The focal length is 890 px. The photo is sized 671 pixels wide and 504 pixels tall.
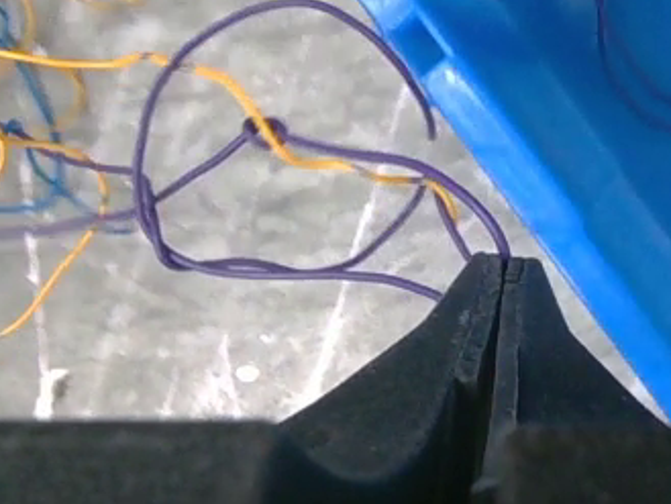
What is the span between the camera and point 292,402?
1.130ft

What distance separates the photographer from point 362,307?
0.327 metres

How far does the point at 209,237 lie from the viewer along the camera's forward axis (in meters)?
0.344

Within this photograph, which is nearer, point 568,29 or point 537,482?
point 537,482

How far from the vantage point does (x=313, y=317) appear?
335mm

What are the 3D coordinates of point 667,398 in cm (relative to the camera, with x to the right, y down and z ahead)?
(7.1, 3.2, 18.4)

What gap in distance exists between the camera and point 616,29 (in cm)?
27.2

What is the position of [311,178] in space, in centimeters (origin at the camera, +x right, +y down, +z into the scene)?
(-0.8, -2.6, 32.5)

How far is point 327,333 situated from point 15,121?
0.473 feet

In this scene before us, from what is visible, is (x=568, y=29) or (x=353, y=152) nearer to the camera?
(x=568, y=29)

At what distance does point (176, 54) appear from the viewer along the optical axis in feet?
1.101

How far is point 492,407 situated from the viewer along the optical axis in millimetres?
83

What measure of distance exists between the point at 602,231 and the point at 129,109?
20.9cm

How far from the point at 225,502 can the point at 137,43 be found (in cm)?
32.5

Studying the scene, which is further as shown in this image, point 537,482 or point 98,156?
point 98,156

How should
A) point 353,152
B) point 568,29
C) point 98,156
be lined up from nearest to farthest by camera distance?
point 568,29, point 353,152, point 98,156

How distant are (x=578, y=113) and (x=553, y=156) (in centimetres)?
9.2

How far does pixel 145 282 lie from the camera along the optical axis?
0.357 m

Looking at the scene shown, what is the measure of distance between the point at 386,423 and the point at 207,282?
27.3 centimetres

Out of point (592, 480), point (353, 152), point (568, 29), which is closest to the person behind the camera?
point (592, 480)

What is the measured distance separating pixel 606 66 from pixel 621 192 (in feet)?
0.138

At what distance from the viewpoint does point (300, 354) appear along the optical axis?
1.113 feet

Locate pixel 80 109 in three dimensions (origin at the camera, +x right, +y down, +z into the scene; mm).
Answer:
(-92, -54, 354)
